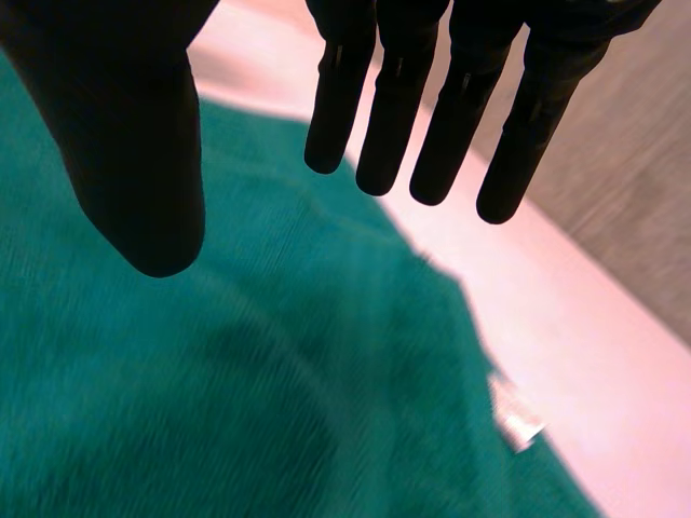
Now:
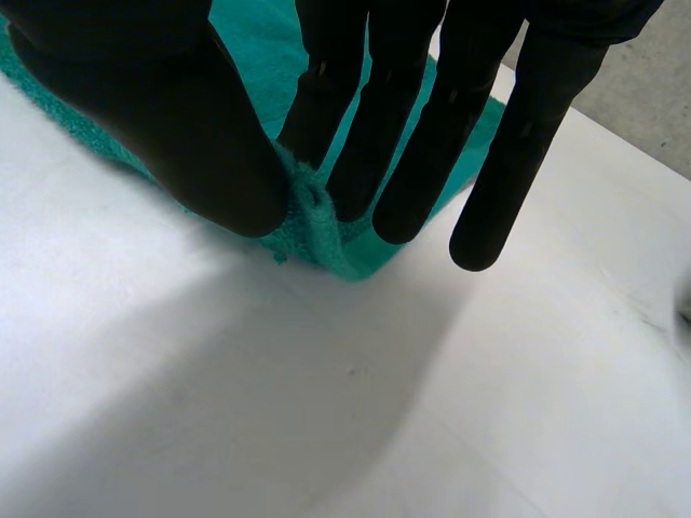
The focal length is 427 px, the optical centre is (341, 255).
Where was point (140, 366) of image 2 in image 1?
out of view
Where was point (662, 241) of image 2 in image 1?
out of view
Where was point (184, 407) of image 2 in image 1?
out of view
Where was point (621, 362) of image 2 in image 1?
out of view
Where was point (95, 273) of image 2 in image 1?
out of view
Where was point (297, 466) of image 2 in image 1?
out of view
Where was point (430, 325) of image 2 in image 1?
out of view
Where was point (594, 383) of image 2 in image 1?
out of view
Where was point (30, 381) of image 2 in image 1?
out of view
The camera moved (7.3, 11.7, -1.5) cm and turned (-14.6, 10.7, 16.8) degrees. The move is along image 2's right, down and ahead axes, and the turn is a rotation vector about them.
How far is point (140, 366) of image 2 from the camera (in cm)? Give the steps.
Match in image 1: out of view, so can't triangulate
Depth by eye ≈ 12.5 cm
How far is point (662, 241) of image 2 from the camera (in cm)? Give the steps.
Match in image 1: out of view, so can't triangulate
Depth by eye ≈ 31.5 cm
